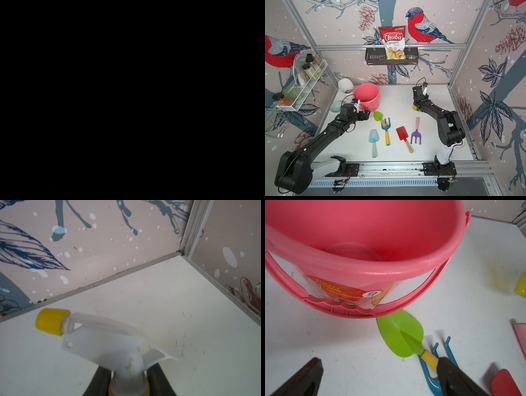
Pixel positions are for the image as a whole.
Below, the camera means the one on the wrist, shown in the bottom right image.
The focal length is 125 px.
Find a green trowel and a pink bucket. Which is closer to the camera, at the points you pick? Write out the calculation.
Green trowel: at (399, 334), depth: about 24.1 cm
Pink bucket: at (358, 267), depth: about 7.0 cm
Depths: 7.0 < 24.1
Closer to the camera: pink bucket
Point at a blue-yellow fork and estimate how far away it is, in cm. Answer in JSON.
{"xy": [429, 377], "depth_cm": 22.5}
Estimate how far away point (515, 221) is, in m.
0.616
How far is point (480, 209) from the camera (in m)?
0.542
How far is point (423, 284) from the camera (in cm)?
15.3
